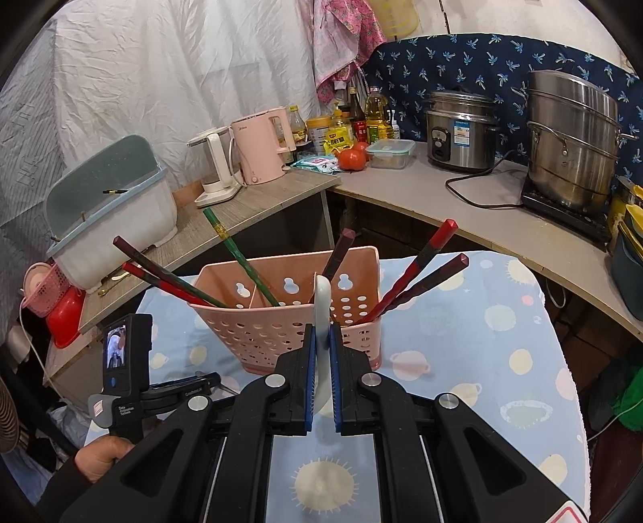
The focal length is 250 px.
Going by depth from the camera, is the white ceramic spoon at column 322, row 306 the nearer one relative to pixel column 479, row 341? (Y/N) Y
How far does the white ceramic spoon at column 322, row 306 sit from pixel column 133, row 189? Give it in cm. Approximately 57.3 cm.
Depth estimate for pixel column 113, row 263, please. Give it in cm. That's 47.1 cm.
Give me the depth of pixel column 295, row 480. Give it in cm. The camera is 19.3 cm from pixel column 295, row 480.
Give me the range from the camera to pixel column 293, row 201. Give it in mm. Roughly 617 mm from the viewpoint.
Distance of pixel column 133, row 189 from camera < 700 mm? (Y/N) Y
